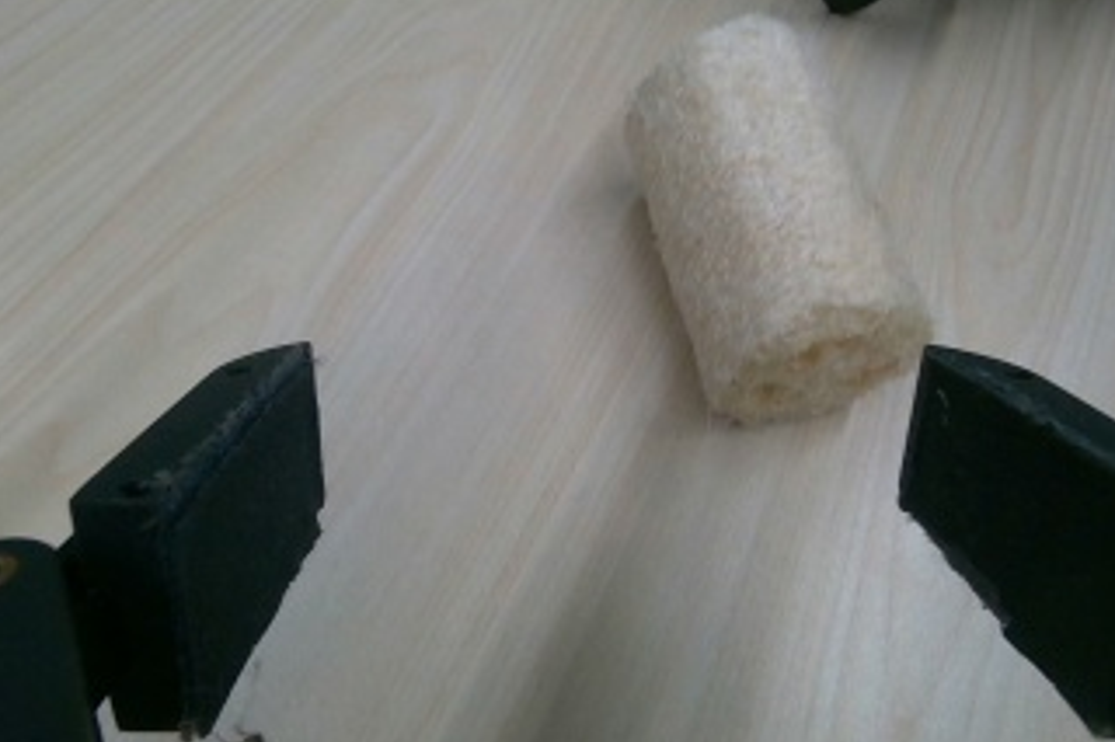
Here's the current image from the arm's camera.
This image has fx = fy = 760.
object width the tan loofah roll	0.043 m.
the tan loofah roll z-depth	0.141 m.
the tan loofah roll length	0.086 m.
